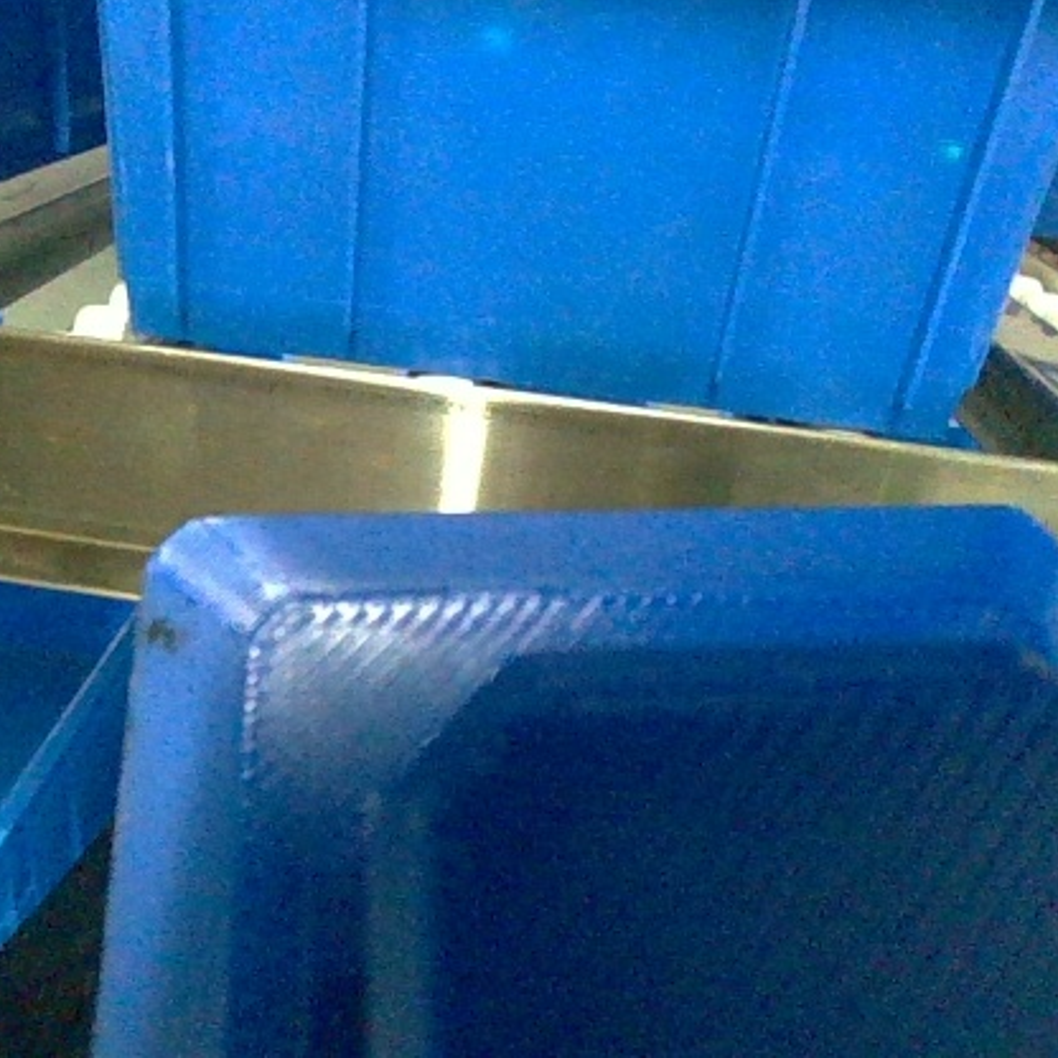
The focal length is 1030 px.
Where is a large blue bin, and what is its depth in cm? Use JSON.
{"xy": [530, 123], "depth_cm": 33.2}
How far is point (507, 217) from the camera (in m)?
0.35
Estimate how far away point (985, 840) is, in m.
0.06
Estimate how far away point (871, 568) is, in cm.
7.1
